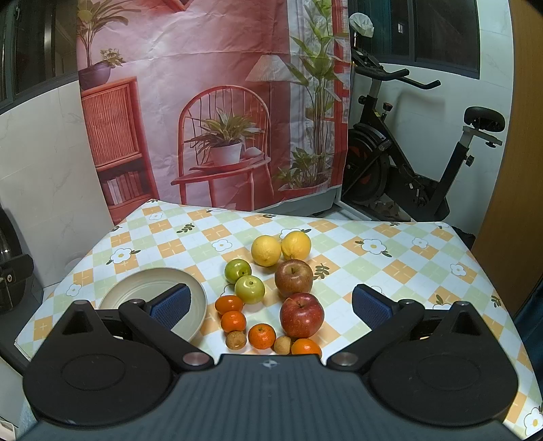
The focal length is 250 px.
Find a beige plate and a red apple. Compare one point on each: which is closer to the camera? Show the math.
Beige plate: pixel (146, 284), depth ≈ 42.2 cm
Red apple: pixel (302, 313), depth ≈ 31.5 cm
Depths: 31.5 < 42.2
Closer to the camera: red apple
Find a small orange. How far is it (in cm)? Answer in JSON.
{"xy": [261, 336], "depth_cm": 31.7}
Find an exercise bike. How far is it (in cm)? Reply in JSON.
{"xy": [370, 175], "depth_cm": 140.3}
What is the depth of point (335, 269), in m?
0.464
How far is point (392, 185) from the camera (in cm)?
132.4
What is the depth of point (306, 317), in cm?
31.1
